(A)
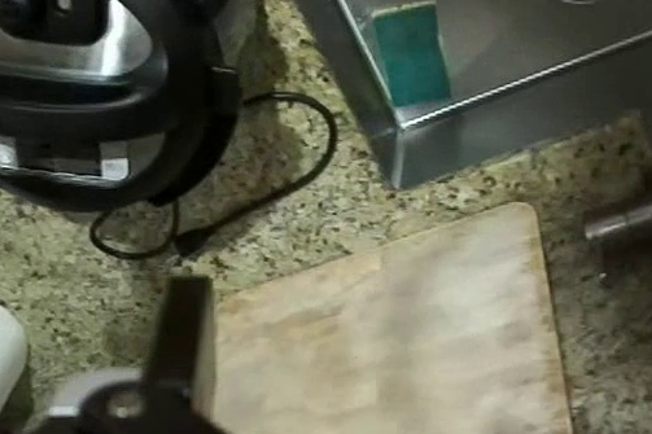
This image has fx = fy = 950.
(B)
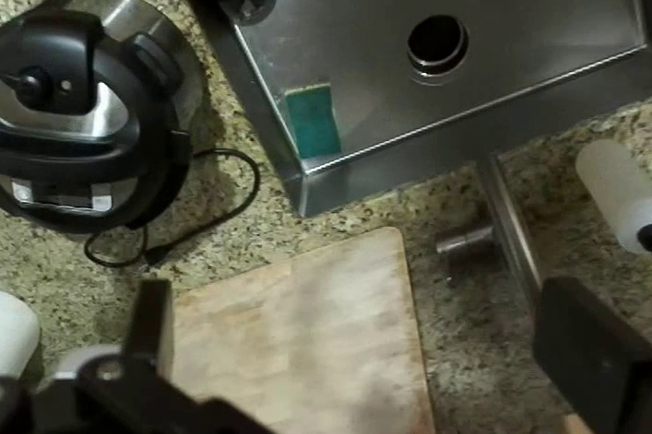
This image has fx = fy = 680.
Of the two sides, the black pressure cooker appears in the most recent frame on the left.
